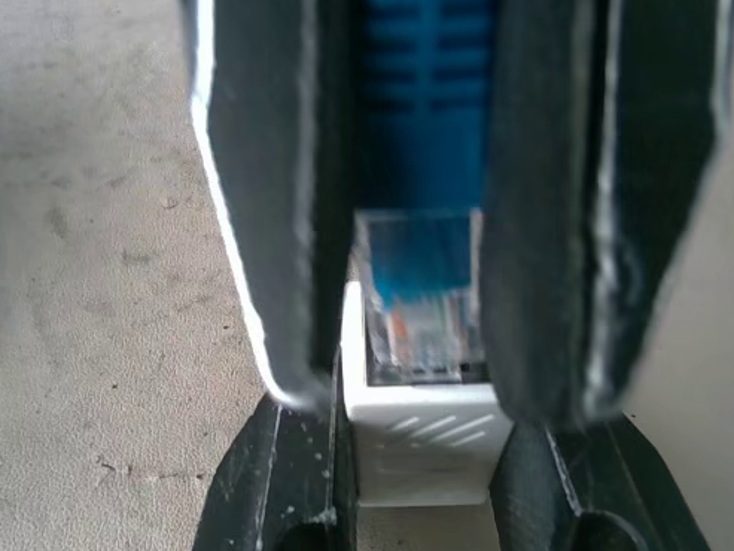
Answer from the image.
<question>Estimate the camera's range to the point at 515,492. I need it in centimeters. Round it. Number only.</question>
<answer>8</answer>
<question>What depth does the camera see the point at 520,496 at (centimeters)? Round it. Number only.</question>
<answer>7</answer>
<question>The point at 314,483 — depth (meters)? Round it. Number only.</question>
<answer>0.06</answer>
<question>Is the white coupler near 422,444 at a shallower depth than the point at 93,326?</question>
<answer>yes</answer>
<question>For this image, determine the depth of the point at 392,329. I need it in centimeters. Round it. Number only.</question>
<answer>7</answer>
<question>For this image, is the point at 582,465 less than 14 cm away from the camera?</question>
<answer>yes</answer>
